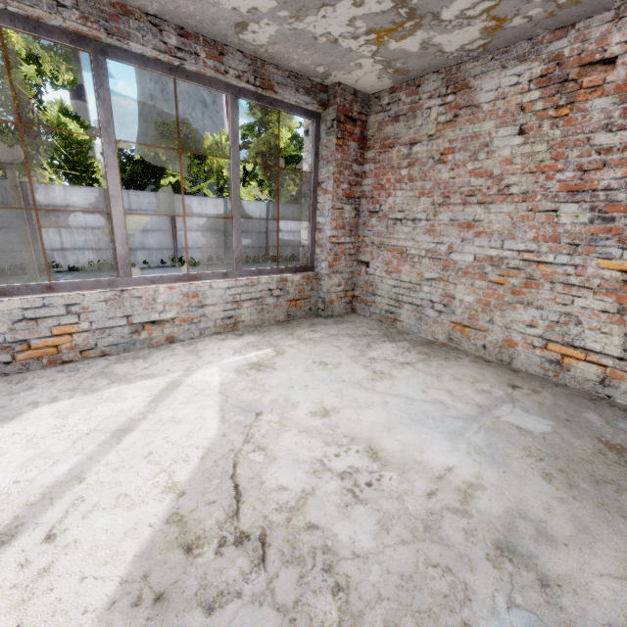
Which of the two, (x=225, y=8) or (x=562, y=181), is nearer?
(x=225, y=8)

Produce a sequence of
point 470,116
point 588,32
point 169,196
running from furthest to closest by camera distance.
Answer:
point 169,196 → point 470,116 → point 588,32

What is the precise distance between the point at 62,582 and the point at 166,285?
271 cm

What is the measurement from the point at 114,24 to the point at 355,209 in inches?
128

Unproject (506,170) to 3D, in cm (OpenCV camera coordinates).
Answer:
(200, -148, 326)

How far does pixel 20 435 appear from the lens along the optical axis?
2.10m

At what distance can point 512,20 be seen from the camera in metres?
2.71

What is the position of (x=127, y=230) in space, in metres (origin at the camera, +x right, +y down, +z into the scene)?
(-9.28, -4.14, 15.67)

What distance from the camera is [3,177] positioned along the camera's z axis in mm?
14742

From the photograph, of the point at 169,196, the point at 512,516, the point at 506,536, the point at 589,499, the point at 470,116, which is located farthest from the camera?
the point at 169,196

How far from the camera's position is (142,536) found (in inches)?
58.2

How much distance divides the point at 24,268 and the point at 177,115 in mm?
79244

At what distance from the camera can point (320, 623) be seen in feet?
3.89

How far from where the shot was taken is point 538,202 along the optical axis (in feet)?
10.1

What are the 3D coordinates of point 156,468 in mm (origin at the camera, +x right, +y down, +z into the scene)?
(-940, 929, 1875)

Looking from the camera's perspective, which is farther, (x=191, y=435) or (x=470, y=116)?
(x=470, y=116)

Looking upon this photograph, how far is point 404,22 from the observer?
2.81 metres

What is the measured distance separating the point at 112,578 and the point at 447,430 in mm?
2125

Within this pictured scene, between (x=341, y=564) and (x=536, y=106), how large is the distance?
4.02 m

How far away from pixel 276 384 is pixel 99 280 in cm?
211

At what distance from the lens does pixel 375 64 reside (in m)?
3.57

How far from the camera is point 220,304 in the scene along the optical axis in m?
3.97
